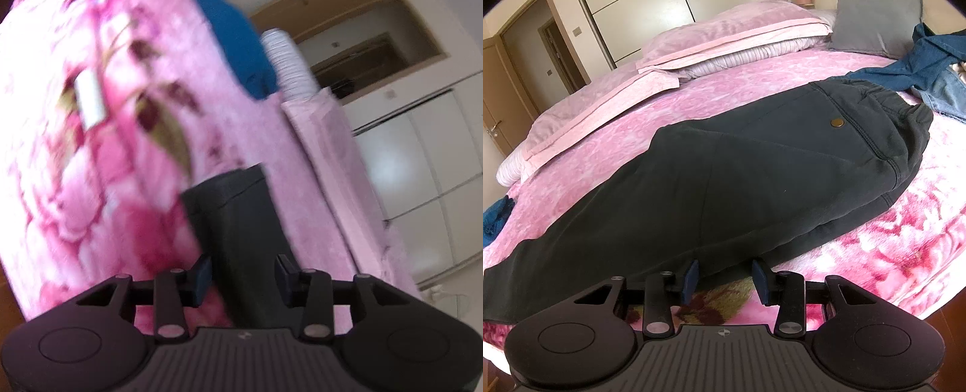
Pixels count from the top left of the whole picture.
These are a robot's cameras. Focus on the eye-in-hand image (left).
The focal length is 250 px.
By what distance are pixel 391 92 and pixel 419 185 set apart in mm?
859

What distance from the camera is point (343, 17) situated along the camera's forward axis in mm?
1678

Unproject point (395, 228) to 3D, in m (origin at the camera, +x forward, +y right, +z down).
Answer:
(1.017, 0.718, 0.151)

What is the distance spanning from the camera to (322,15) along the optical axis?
1.59 meters

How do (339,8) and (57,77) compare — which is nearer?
(57,77)

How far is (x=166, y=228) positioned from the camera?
0.16m

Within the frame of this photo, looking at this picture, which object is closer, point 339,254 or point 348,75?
point 339,254

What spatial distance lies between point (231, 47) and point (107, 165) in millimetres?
378

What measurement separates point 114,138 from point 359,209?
743mm

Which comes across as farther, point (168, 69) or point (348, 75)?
point (348, 75)

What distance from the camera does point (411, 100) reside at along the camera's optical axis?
1723 mm

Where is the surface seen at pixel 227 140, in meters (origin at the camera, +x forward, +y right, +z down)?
(0.292, -0.016, -0.065)

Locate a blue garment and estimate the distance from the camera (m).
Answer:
(235, 43), 0.411 m

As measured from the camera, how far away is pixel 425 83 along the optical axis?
1636 millimetres

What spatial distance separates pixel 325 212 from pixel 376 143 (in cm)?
162.3

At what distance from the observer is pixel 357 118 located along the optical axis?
191.2 cm

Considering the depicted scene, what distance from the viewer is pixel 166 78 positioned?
0.710 ft

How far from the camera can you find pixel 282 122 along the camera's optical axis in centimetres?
69.0
